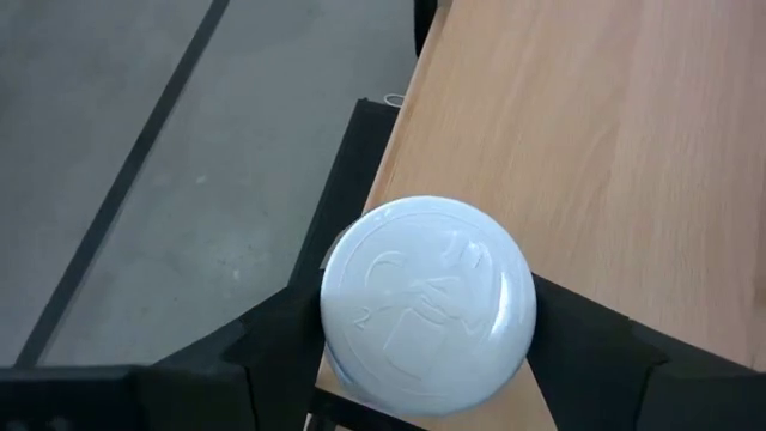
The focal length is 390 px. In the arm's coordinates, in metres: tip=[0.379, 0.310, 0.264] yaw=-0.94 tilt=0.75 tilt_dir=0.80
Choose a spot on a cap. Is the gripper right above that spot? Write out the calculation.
Cap: at (429, 307)
Going straight down, the gripper lands at: (422, 286)
Offset right in the image ≈ 0.003 m
Offset up in the image ≈ -0.010 m
Image right, in the arm's axes = (cos(yaw), sin(yaw)) = (cos(-0.94), sin(-0.94)) = (0.590, -0.808)
Image up, in the arm's axes = (-sin(yaw), cos(yaw)) = (0.808, 0.590)
Move = offset right × image right + offset up × image up = 0.003 × (0.590, -0.808) + (-0.010) × (0.808, 0.590) = (-0.006, -0.008) m
Target = tip + move = (0.379, 0.310) + (-0.006, -0.008) = (0.373, 0.302) m
Distance to move = √((-0.006)² + (-0.008)²) = 0.010 m
Lined up (within 0.02 m)? 0.010 < 0.02, so yes
